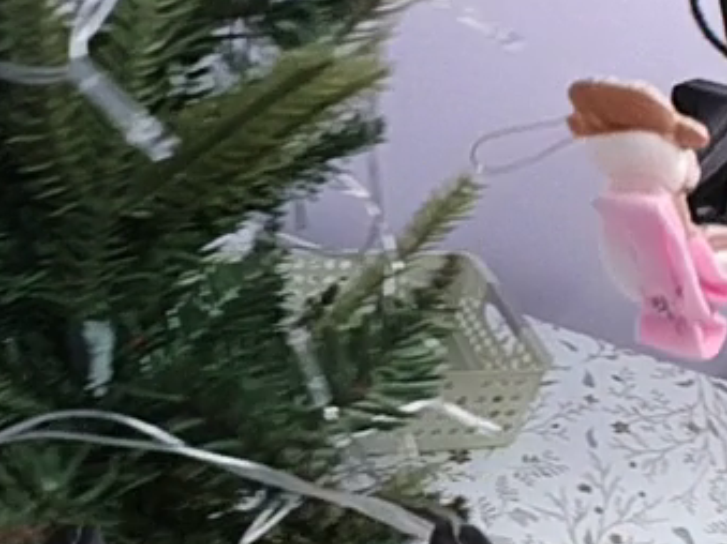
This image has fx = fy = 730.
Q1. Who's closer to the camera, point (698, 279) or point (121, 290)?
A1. point (121, 290)

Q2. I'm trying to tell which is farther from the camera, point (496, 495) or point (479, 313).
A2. point (479, 313)

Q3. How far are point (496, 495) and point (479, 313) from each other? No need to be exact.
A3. 20cm

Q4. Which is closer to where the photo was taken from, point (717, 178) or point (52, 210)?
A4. point (52, 210)

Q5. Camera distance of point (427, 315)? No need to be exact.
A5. 20cm

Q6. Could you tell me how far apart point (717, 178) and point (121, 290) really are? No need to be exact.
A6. 25cm

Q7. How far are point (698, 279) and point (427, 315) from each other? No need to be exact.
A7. 14cm

